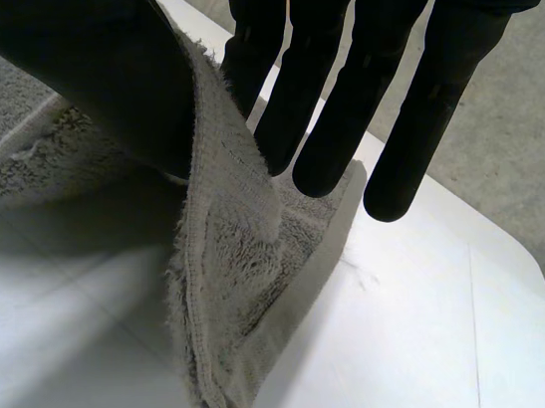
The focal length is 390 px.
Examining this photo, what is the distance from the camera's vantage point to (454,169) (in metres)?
0.622

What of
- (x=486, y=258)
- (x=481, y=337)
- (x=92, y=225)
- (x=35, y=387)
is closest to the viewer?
(x=35, y=387)

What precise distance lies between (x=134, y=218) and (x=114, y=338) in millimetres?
69

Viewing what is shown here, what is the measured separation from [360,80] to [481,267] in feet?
1.210

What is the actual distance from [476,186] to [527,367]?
0.368 m

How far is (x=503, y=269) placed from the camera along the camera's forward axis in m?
0.450

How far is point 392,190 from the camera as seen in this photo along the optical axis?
12.1 cm

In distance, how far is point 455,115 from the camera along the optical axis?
0.585 metres

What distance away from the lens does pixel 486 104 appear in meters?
0.565

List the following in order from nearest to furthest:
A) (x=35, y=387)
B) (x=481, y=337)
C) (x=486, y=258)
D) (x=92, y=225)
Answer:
1. (x=35, y=387)
2. (x=92, y=225)
3. (x=481, y=337)
4. (x=486, y=258)

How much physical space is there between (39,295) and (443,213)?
469mm

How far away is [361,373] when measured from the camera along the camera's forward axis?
211mm

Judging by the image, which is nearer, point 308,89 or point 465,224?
point 308,89

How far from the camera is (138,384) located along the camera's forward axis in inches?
5.77

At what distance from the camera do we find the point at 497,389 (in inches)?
10.46

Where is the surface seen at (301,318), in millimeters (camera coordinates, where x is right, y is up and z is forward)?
(16, -62, 212)

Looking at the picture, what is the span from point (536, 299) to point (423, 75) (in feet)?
1.419

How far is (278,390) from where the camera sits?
6.92 inches

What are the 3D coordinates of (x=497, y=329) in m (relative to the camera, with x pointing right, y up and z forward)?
(0.191, -0.107, 0.333)

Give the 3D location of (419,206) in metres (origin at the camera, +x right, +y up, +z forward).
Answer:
(0.173, -0.003, 0.465)

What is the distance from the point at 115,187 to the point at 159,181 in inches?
1.15

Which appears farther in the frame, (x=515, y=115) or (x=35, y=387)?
(x=515, y=115)

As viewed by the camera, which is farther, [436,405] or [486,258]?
[486,258]
